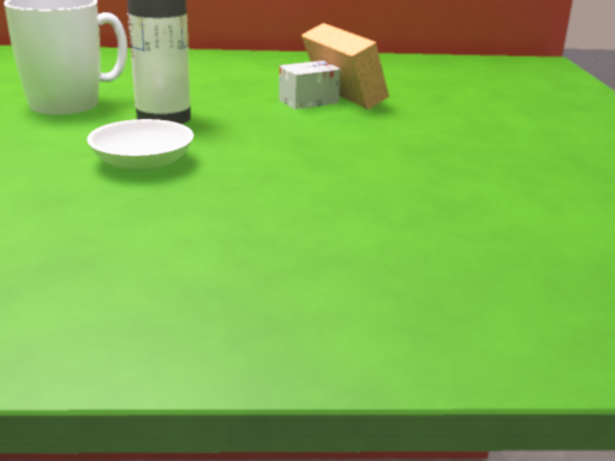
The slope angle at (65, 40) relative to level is 88°.
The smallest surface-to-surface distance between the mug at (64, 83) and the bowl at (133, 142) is 124 millimeters.
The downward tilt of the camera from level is 27°.
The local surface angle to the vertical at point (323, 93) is 0°.
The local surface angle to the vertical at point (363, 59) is 0°.
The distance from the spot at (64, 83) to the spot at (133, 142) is 143 millimeters.
